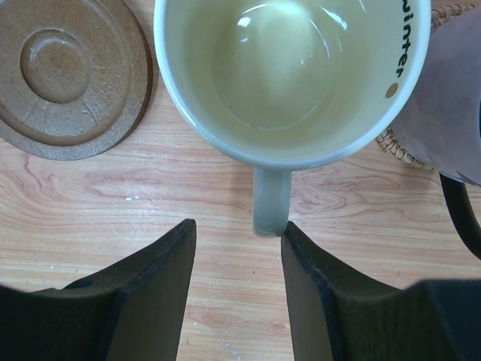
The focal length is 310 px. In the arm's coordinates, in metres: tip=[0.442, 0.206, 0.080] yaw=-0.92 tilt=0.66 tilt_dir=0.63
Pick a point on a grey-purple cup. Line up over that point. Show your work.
Grey-purple cup: at (467, 102)
Spot straight below the gripper: (239, 198)
Offset right in the picture ≈ 0.084 m
Offset up in the picture ≈ 0.058 m
Picture right, in the arm's axes = (cos(yaw), sin(yaw)) = (cos(-0.92), sin(-0.92)) = (0.606, -0.796)
Picture up, in the arm's axes = (-sin(yaw), cos(yaw)) = (0.796, 0.606)
Move = offset right * picture right + offset up * picture up = 0.084 * (0.606, -0.796) + 0.058 * (0.796, 0.606) = (0.097, -0.032) m
Goal = tip + move = (0.442, 0.206) + (0.097, -0.032) = (0.539, 0.174) m
Length of the move = sqrt(0.097^2 + (-0.032)^2) = 0.102 m
Lined up to begin with (within 0.02 m)? 0.102 >= 0.02, so no
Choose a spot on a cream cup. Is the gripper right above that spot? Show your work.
Cream cup: at (293, 71)
Spot straight below the gripper: (239, 198)
Offset right in the picture ≈ 0.032 m
Offset up in the picture ≈ 0.080 m
Picture right, in the arm's axes = (cos(yaw), sin(yaw)) = (cos(-0.92), sin(-0.92)) = (0.606, -0.796)
Picture up, in the arm's axes = (-sin(yaw), cos(yaw)) = (0.796, 0.606)
Move = offset right * picture right + offset up * picture up = 0.032 * (0.606, -0.796) + 0.080 * (0.796, 0.606) = (0.083, 0.023) m
Goal = tip + move = (0.442, 0.206) + (0.083, 0.023) = (0.525, 0.229) m
Length of the move = sqrt(0.083^2 + 0.023^2) = 0.086 m
Lined up (within 0.02 m)? 0.086 >= 0.02, so no
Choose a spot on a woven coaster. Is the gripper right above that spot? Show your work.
Woven coaster: at (400, 152)
Spot straight below the gripper: (239, 198)
Offset right in the picture ≈ 0.103 m
Offset up in the picture ≈ 0.032 m
Picture right, in the arm's axes = (cos(yaw), sin(yaw)) = (cos(-0.92), sin(-0.92)) = (0.606, -0.796)
Picture up, in the arm's axes = (-sin(yaw), cos(yaw)) = (0.796, 0.606)
Move = offset right * picture right + offset up * picture up = 0.103 * (0.606, -0.796) + 0.032 * (0.796, 0.606) = (0.088, -0.063) m
Goal = tip + move = (0.442, 0.206) + (0.088, -0.063) = (0.530, 0.143) m
Length of the move = sqrt(0.088^2 + (-0.063)^2) = 0.108 m
Lined up (within 0.02 m)? 0.108 >= 0.02, so no
